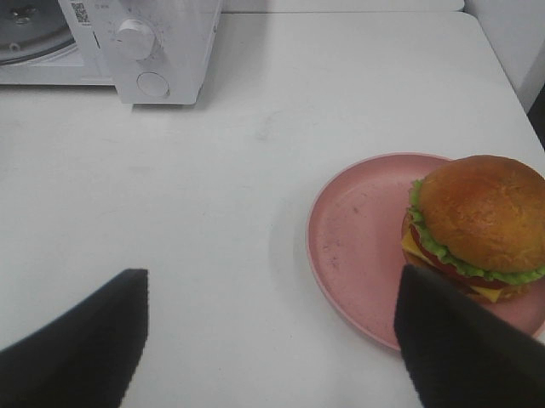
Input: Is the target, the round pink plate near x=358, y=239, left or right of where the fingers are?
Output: Right.
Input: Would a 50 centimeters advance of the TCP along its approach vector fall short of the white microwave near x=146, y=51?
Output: Nope.
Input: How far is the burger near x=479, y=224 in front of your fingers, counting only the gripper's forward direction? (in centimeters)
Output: 17 centimeters.
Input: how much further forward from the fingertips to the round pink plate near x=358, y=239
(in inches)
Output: 10 inches.
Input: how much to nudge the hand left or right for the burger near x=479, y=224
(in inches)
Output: Right: 6 inches.
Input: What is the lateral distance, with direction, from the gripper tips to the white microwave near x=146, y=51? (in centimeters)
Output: Left: 12 centimeters.
